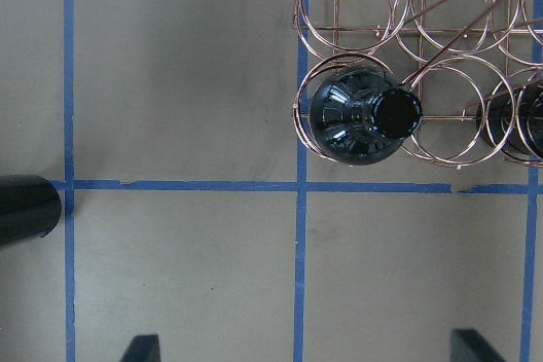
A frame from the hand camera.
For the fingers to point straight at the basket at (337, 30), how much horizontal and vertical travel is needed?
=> Right 5.9 cm, then up 16.7 cm.
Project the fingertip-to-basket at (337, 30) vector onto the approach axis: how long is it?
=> 34.0 cm.
